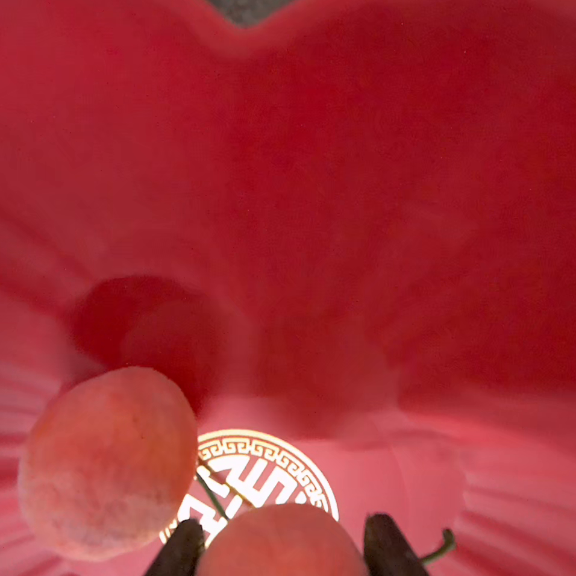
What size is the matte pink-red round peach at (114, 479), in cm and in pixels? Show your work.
True span ≈ 3.9 cm
Edge pixels: (77, 386), (141, 546)
Span in pixels = √((141 - 77)² + (546 - 386)²) = 172 px
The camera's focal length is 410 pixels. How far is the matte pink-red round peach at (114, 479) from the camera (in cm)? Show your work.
Depth = focal length × true span / span in pixels = 410 × 3.9 / 172 = 9.3 cm
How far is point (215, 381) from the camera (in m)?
0.12
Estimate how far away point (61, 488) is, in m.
0.09
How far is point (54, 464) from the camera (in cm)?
9.2
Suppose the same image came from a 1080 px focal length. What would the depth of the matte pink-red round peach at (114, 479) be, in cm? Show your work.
Depth = focal length × true span / span in pixels = 1080 × 3.9 / 172 = 24.5 cm
